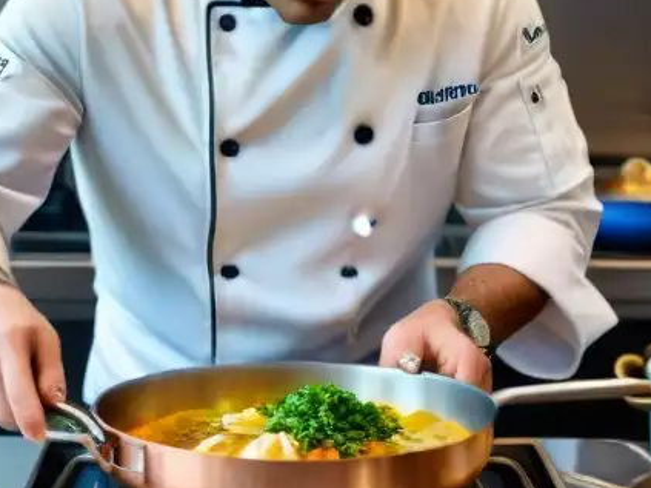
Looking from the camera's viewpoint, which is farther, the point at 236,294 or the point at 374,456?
the point at 236,294

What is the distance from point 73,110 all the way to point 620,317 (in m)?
1.15

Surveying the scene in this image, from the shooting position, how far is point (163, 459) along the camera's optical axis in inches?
64.2

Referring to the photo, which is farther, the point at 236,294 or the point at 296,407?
the point at 236,294

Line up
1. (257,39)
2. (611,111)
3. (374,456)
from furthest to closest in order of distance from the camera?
(611,111) → (257,39) → (374,456)

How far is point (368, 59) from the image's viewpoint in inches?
95.6

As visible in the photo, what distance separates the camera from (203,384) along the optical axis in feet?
6.30

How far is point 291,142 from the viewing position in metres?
2.44

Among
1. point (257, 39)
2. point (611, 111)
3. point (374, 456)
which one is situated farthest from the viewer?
point (611, 111)

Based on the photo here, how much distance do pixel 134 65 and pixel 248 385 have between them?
0.67 metres

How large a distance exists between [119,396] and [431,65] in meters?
0.81

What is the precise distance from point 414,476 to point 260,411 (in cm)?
26

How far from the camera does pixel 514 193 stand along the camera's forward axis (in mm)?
2496

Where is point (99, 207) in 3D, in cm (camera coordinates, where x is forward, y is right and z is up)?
(255, -32, 5)

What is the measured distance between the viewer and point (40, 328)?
191cm

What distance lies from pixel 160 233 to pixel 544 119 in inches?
22.2

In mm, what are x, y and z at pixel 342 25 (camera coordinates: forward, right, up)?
(2403, 23, 297)

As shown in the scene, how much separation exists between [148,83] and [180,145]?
96mm

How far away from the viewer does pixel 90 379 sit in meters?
2.71

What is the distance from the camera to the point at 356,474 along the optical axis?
5.26 feet

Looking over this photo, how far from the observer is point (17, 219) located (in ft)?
7.83

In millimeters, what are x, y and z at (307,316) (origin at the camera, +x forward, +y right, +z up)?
(2487, -26, -100)

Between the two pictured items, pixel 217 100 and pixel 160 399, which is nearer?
pixel 160 399
